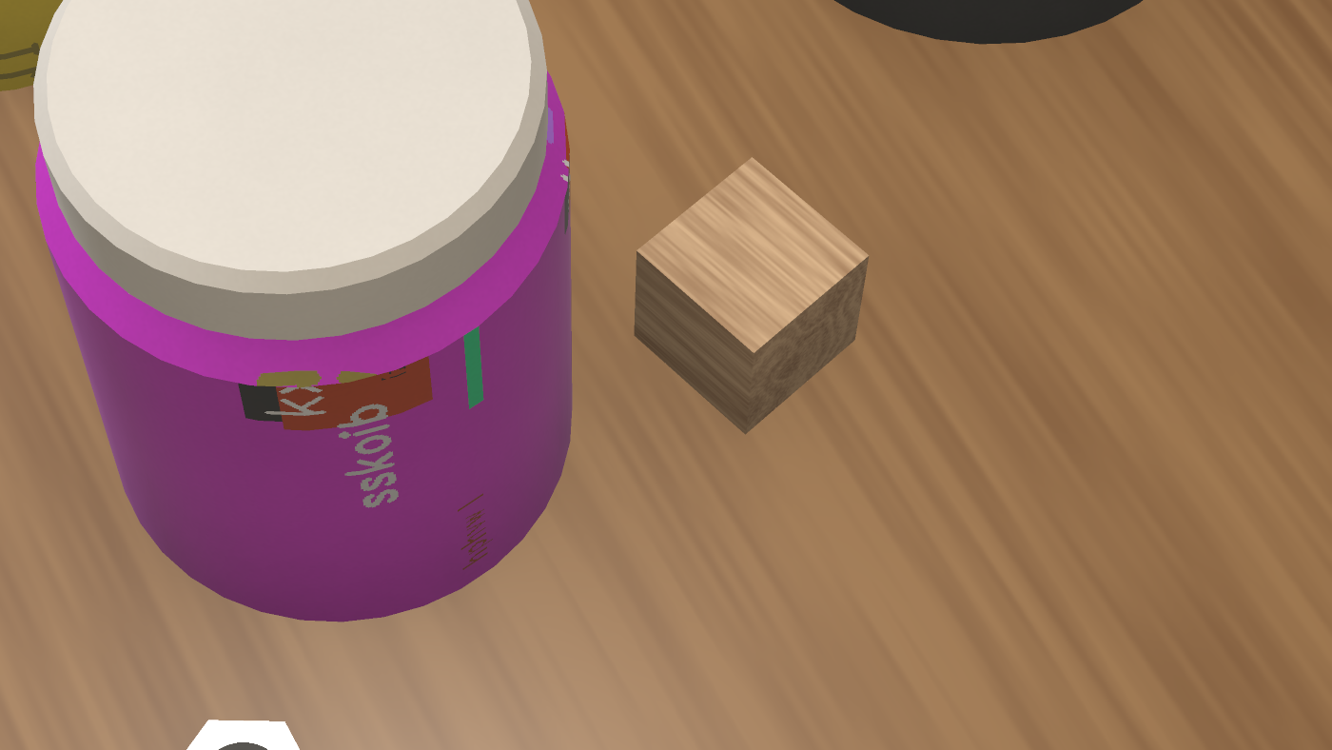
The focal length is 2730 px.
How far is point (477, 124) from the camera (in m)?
0.346
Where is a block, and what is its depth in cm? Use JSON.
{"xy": [748, 294], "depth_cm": 41.8}
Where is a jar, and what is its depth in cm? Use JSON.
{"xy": [316, 284], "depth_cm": 33.5}
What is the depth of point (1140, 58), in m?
0.475
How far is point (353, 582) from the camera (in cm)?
39.9
